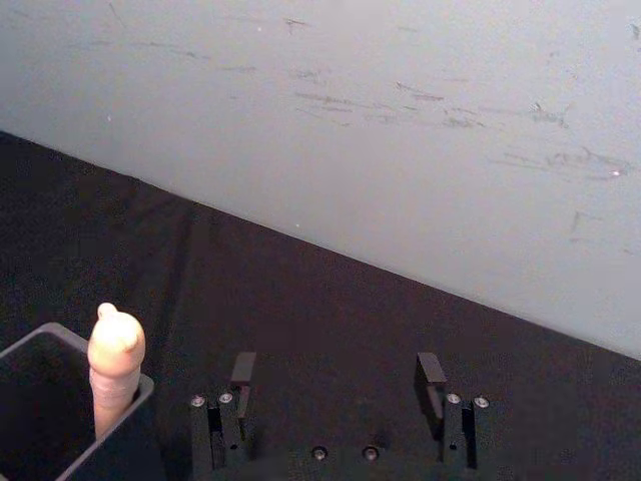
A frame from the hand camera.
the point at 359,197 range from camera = 40 cm
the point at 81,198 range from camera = 49 cm
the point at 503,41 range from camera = 28 cm
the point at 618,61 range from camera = 25 cm
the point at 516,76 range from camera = 29 cm
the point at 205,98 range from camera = 43 cm
